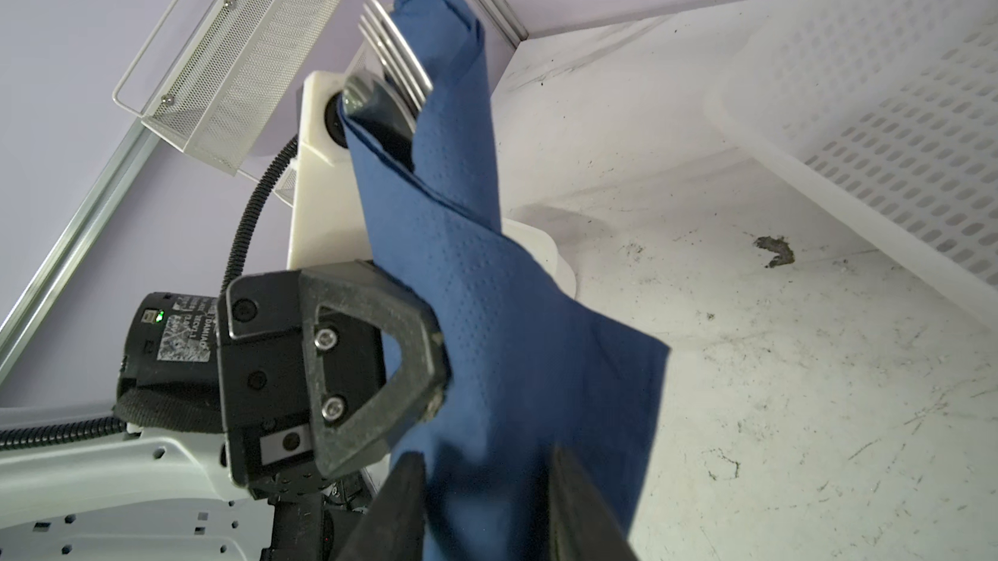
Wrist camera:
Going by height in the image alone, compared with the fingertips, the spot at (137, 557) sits lower.
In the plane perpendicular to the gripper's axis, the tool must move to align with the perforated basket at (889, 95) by 33 centimeters to the right and 4 centimeters up.
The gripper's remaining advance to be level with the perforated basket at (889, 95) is 27 centimeters.
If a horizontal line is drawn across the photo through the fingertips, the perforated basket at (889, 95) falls above it.
